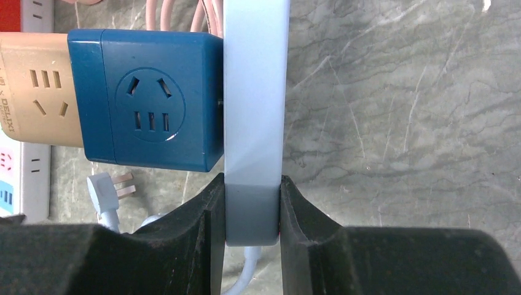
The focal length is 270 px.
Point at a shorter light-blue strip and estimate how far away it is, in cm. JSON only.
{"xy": [255, 92], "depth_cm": 11.3}
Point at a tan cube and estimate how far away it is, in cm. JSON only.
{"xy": [37, 92], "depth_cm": 12.8}
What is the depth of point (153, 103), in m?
0.11
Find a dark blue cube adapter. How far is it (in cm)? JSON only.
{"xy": [153, 101], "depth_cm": 10.9}
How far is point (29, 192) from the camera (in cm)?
30.2
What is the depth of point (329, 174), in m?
0.18
